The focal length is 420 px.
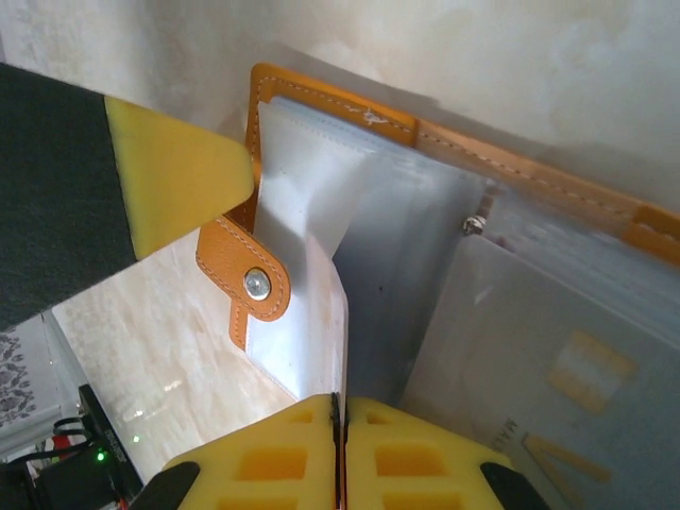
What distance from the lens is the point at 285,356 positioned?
0.133 metres

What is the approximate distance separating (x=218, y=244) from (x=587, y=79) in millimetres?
105

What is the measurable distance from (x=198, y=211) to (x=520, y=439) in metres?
0.087

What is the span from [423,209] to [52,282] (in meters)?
0.080

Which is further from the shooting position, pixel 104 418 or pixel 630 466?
pixel 104 418

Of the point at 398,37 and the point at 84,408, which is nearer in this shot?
the point at 398,37

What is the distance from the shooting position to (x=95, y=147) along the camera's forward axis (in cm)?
8.5

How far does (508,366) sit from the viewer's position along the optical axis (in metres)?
0.081

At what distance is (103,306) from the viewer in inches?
13.25

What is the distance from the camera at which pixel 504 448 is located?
85mm

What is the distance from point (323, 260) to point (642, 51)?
7.5 cm

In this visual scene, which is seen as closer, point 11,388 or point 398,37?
point 398,37

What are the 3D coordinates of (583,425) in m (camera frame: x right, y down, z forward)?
(0.044, 0.030, 0.074)

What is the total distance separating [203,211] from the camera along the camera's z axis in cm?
10.3

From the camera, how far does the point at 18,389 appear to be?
0.663 meters

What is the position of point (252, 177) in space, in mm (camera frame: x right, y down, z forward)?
(-25, -23, 117)

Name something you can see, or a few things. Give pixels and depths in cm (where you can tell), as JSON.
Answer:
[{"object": "clear sleeve", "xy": [319, 202]}, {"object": "thin pale credit card", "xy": [307, 319], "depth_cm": 12.2}]

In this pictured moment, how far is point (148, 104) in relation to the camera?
0.615 ft
